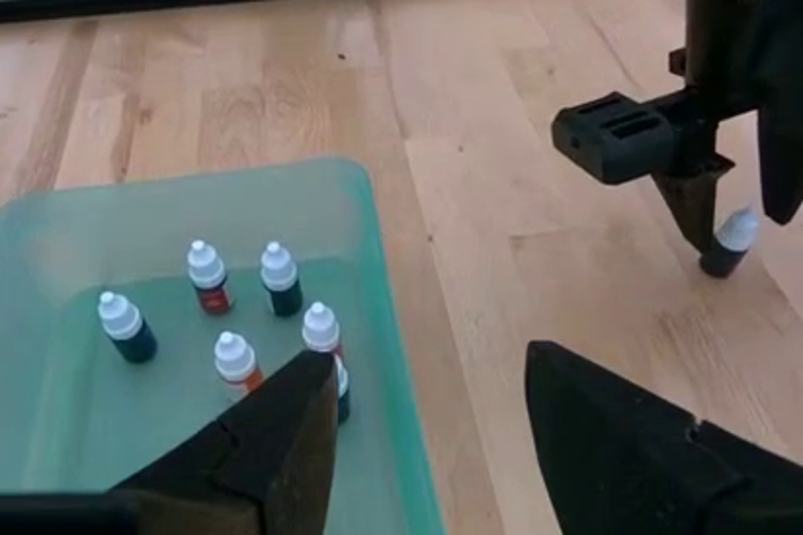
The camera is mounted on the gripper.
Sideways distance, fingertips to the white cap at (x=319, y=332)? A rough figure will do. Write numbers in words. left: thirty-seven millimetres
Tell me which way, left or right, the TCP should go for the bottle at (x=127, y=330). left
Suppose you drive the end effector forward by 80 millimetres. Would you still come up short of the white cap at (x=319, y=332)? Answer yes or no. yes
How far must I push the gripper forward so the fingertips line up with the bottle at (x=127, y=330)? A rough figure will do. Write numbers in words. one hundred seventy-six millimetres
